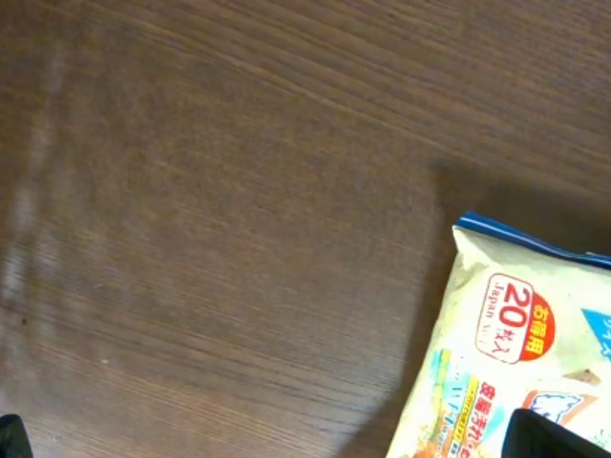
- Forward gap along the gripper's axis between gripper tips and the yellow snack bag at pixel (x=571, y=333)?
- 10.9 cm.
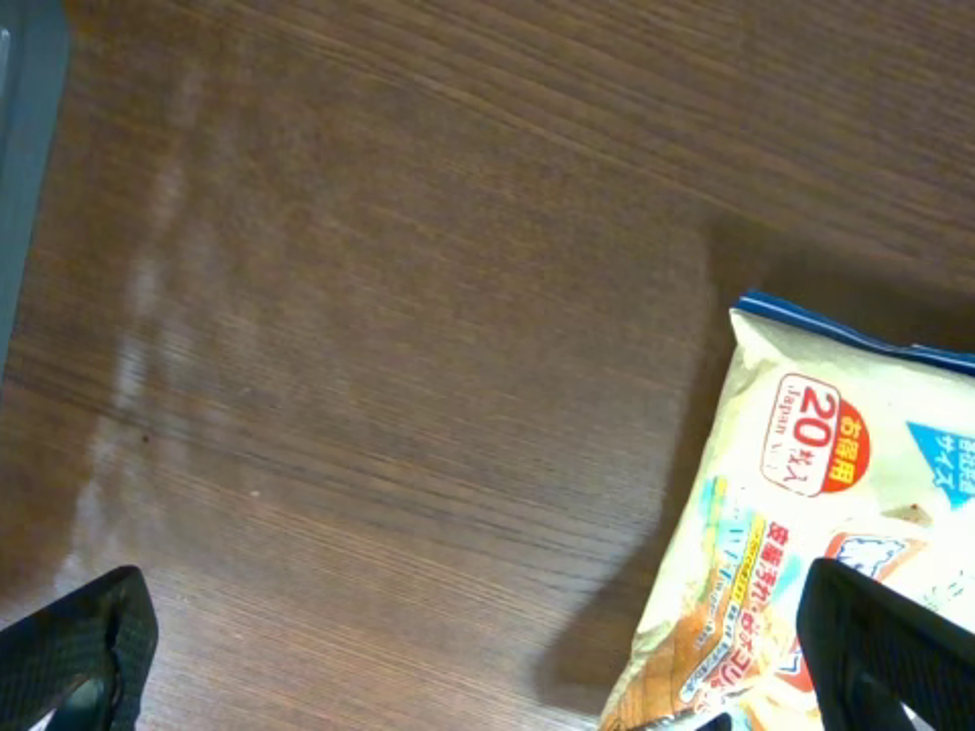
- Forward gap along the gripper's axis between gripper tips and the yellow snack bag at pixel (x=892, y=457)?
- 10.8 cm.
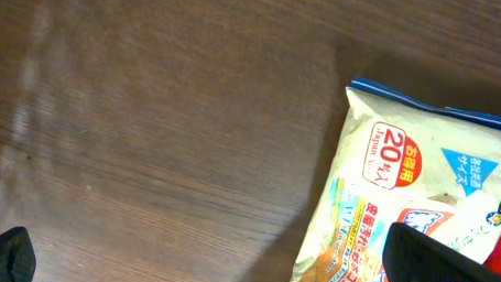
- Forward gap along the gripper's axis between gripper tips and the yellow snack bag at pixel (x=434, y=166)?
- 10.9 cm.
